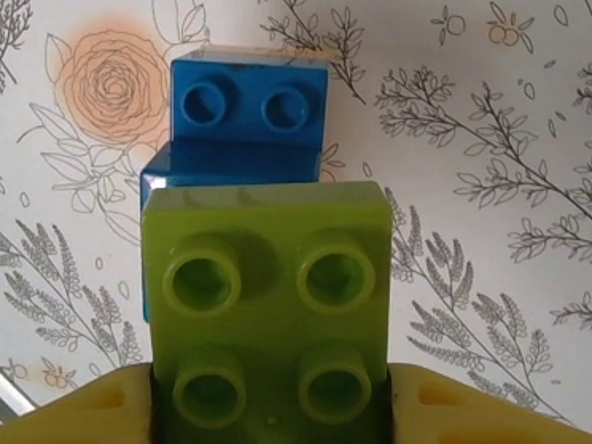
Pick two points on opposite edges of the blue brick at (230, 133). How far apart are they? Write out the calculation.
Real size ~ 3.2 cm
Endpoints: (171, 133), (323, 133)
Size in pixels = 323 - 171 = 152 px
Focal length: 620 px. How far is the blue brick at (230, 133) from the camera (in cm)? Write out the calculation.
Depth = focal length * real size / size in pixels = 620 * 3.2 / 152 = 13.1 cm
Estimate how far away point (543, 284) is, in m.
0.21
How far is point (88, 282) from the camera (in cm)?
22.6
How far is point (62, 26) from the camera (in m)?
0.20
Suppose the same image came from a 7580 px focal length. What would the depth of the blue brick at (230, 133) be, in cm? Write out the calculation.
Depth = focal length * real size / size in pixels = 7580 * 3.2 / 152 = 159.6 cm
